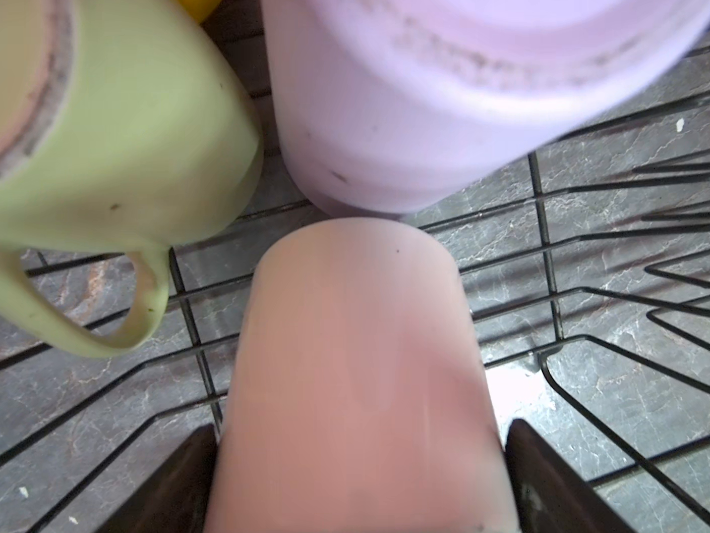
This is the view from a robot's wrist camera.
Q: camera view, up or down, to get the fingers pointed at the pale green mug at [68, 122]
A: Up from the camera's view.
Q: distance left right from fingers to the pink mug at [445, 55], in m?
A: Probably 0.01 metres to the right.
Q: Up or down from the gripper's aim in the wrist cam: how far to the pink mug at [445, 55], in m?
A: Move 0.09 metres up.
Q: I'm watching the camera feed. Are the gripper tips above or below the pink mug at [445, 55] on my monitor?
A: In the frame, the gripper tips are below the pink mug at [445, 55].
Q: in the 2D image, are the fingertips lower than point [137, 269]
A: Yes.
